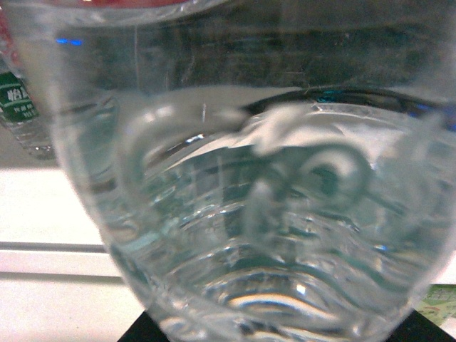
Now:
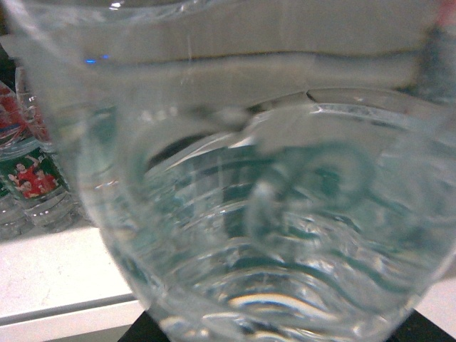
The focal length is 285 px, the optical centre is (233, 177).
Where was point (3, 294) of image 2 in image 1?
[80, 220]
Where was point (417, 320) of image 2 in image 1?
on the gripper
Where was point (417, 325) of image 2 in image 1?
on the gripper
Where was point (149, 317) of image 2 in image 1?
on the gripper
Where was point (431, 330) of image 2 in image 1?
on the gripper
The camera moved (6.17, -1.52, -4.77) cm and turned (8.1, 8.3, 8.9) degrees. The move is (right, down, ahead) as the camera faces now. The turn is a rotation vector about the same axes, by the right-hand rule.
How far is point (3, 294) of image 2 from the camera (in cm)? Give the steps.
Match in image 1: (80, 220)
Lens distortion: small
Corrected for the turn = (80, 220) rotated by (-8.1, -8.3, -8.9) degrees = (28, 299)
Parallax in x = 28 - 3 = 25 px
Pixels from centre = 28 - 233 = -205 px
Depth = (focal length × move right - pixels from centre × move ahead) / parallax = (285 × 6.17 - (-205) × (-4.77)) / 25 = (1758.45 - 977.85) / 25 = 780.6 / 25 = 31.2 cm
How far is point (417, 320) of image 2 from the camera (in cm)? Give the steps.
Match in image 1: it moves with the camera, so can't triangulate
Depth ≈ 7.1 cm
